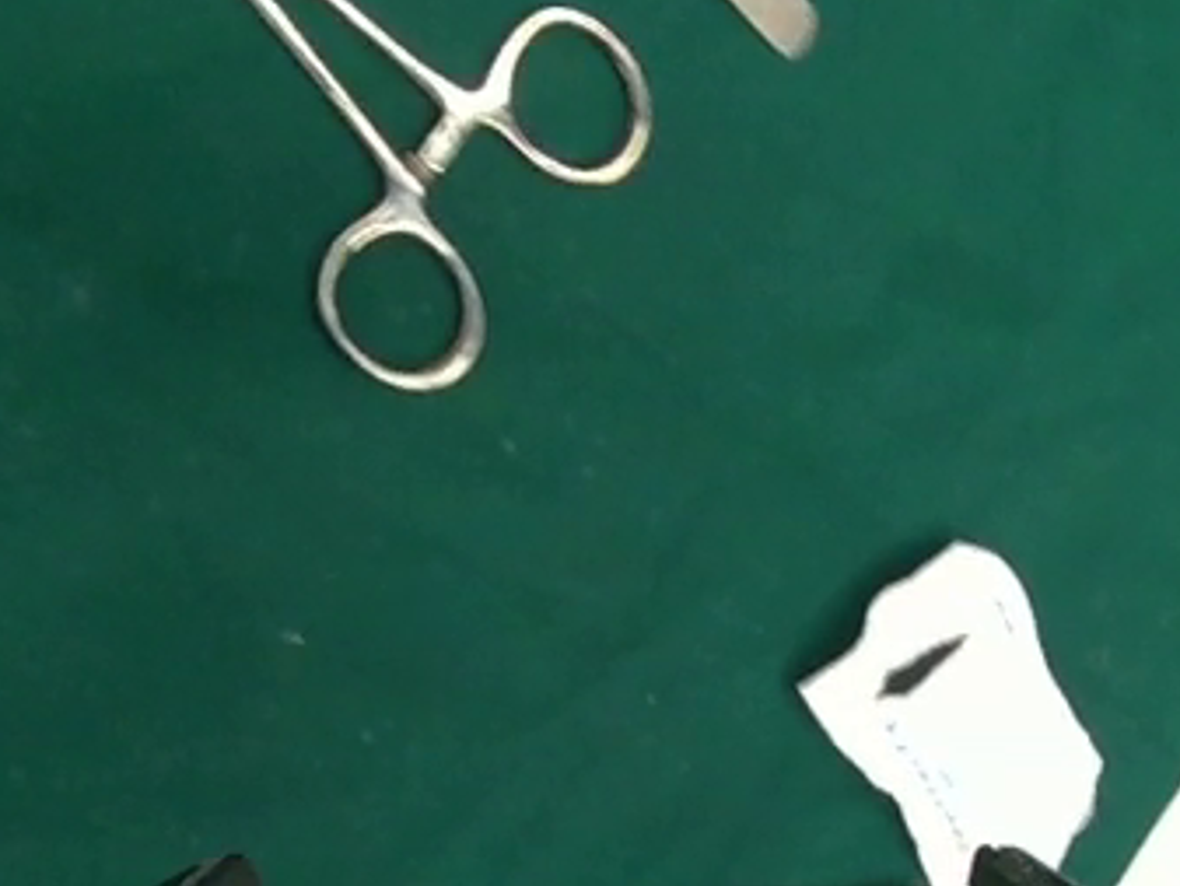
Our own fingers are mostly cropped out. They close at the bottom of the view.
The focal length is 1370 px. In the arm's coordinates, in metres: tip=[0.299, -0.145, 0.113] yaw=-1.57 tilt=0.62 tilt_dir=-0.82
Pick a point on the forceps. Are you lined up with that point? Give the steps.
Forceps: at (442, 162)
Going straight down, the gripper lands at: (358, 567)
Offset right in the image ≈ 0.019 m
Offset up in the image ≈ 0.064 m
Image right, in the arm's axes = (cos(yaw), sin(yaw)) = (cos(-1.57), sin(-1.57)) = (0.001, -1.000)
Image up, in the arm's axes = (-sin(yaw), cos(yaw)) = (1.000, 0.001)
Move = offset right × image right + offset up × image up = 0.019 × (0.001, -1.000) + 0.064 × (1.000, 0.001) = (0.064, -0.019) m
New position = tip + move = (0.299, -0.145) + (0.064, -0.019) = (0.363, -0.164) m
Length of the move = √(0.064² + (-0.019)²) = 0.067 m
Lined up (within 0.02 m)? 0.067 ≥ 0.02, so no
